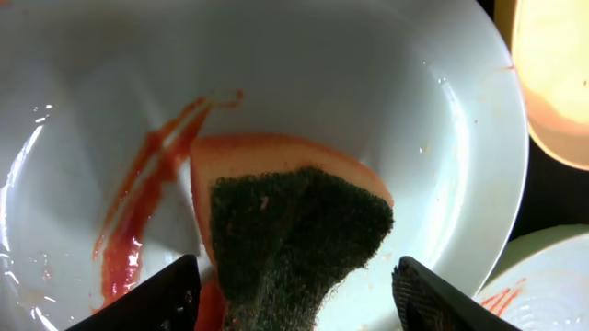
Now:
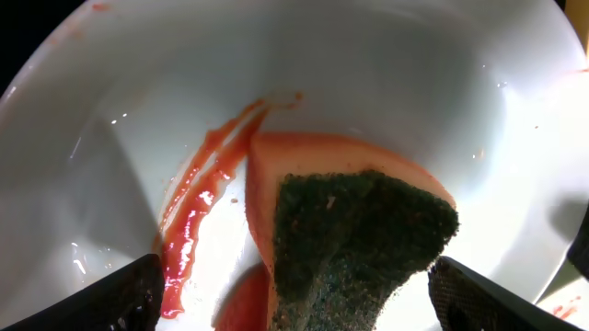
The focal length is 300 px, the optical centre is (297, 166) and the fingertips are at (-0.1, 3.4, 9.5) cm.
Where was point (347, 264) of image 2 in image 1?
[289, 260]
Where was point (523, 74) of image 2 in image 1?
[459, 71]
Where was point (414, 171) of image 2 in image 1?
[355, 168]
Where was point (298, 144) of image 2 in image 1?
[236, 146]
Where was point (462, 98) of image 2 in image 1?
[404, 95]
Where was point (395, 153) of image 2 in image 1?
[338, 150]
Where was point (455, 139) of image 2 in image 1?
[399, 135]
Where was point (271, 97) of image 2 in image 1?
[212, 95]
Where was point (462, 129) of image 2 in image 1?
[406, 125]
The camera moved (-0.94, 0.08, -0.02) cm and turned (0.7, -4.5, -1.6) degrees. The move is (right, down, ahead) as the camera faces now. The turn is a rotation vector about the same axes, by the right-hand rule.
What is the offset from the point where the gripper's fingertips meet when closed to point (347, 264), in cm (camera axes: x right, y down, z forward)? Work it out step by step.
In image 1: (289, 260)
Lens distortion: small
Corrected for the turn = (289, 260) rotated by (-0.7, 4.5, 1.6) degrees = (310, 264)
Shift in x = 310 - 347 = -37 px
Pixels from centre = 310 - 297 = 13 px
Depth = (focal length · move right - pixels from centre · move ahead) / shift = (300 · (-0.94) - 13 · (-0.02)) / (-37) = (-282 - (-0.26)) / (-37) = -281.74 / (-37) = 7.6 cm
Right of the camera = (x - centre x) · depth / focal length = (347 - 297) · 7.6 / 300 = 1.3 cm
Down from the camera = (y - centre y) · depth / focal length = (264 - 166) · 7.6 / 300 = 2.5 cm
From the fingertips = (right, down, depth) - fingertips = (1.3, 2.5, 7.6) - (-0.1, 3.4, 9.5) = (1.4, -0.9, -1.9) cm
If I closed now, would that point be between the fingertips? maybe
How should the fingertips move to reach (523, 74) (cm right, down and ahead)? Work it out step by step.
In image 1: (459, 71)
Lens distortion: small
Corrected for the turn = (459, 71) rotated by (-0.7, 4.5, 1.6) degrees = (493, 76)
Shift in x = 493 - 523 = -30 px
Pixels from centre = 493 - 297 = 196 px
Depth = (focal length · move right - pixels from centre · move ahead) / shift = (300 · (-0.94) - 196 · (-0.02)) / (-30) = (-282 - (-3.92)) / (-30) = -278.08 / (-30) = 9.3 cm
Right of the camera = (x - centre x) · depth / focal length = (523 - 297) · 9.3 / 300 = 7.0 cm
Down from the camera = (y - centre y) · depth / focal length = (74 - 166) · 9.3 / 300 = -2.9 cm
From the fingertips = (right, down, depth) - fingertips = (7.0, -2.9, 9.3) - (-0.1, 3.4, 9.5) = (7.1, -6.3, -0.2) cm
If I closed now, would that point be between the fingertips? no
